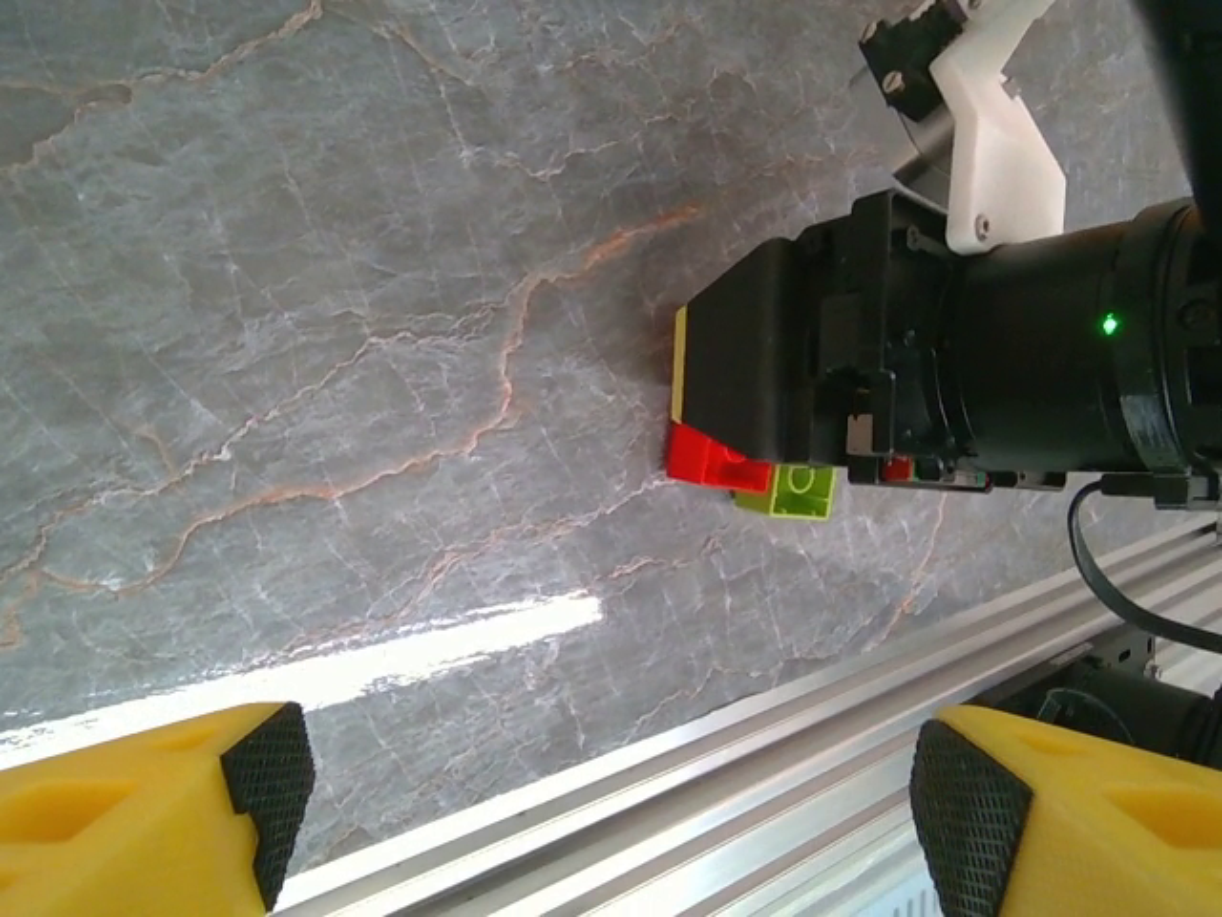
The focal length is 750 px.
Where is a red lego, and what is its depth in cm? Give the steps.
Location: (697, 459)
Edges: (669, 449), (769, 474)
Span in pixels = √((769 − 669)² + (474 − 449)²) = 103 px
Real span ≈ 3.7 cm
Distance from the camera = focal length × real span / span in pixels = 750 × 3.7 / 103 = 26.9 cm
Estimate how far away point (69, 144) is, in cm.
16.9
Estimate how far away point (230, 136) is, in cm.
18.6
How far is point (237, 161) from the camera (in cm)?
18.7
